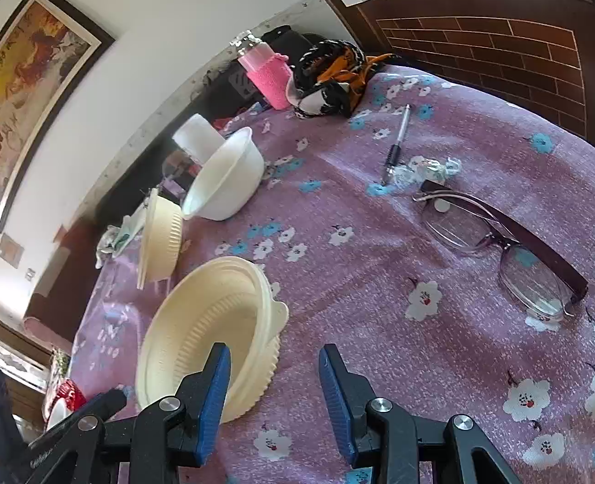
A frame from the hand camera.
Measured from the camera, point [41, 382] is 191.4 cm away.
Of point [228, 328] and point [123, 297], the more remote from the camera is point [123, 297].
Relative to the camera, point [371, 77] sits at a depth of 37.8 cm.
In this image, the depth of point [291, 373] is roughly 17.7 cm.
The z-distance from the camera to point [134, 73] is 134.3 cm.
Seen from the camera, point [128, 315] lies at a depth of 38.7 cm.
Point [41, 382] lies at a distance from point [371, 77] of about 385.5 cm.
